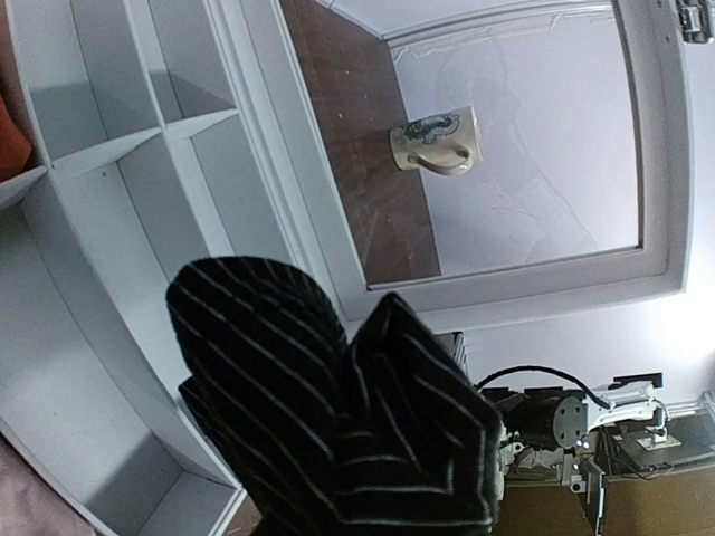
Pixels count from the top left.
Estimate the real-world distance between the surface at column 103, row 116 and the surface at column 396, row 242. 441 millimetres
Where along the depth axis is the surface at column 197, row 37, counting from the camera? 170 millimetres
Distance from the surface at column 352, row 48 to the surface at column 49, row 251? 492 millimetres
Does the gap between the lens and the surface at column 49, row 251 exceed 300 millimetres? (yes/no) no
